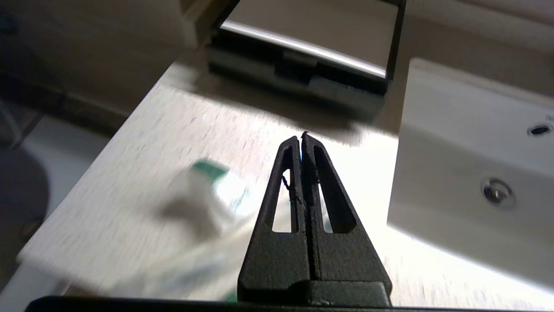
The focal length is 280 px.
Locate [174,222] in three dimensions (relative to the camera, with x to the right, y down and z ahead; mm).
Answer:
(-102, 61, 278)

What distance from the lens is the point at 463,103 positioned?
458 millimetres

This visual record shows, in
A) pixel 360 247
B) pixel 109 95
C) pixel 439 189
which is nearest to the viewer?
pixel 360 247

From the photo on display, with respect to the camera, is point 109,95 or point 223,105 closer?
point 223,105

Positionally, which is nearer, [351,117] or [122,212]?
[122,212]

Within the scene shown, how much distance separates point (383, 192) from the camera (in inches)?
12.38

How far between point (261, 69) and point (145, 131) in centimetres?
15.3

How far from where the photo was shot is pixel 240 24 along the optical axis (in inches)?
12.83

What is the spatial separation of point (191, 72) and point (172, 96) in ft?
0.146

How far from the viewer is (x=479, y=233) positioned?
0.421 metres

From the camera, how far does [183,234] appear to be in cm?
27.3

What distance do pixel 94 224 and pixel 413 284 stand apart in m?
0.310

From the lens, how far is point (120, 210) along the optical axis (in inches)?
10.99

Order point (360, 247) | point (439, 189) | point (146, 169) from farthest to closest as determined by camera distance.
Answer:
point (439, 189) → point (146, 169) → point (360, 247)

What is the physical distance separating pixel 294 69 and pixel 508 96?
1.169 feet

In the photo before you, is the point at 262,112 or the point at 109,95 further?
the point at 109,95

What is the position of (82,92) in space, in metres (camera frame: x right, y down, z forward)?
(-0.440, -0.152, 0.630)

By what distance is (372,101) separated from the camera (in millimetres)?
314

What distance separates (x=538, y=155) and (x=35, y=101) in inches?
39.60

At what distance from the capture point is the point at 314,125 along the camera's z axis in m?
0.349

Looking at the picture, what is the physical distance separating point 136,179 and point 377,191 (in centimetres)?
26.0

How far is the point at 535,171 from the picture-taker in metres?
0.482

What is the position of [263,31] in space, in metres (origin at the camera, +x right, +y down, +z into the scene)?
(-0.017, -0.148, 0.324)
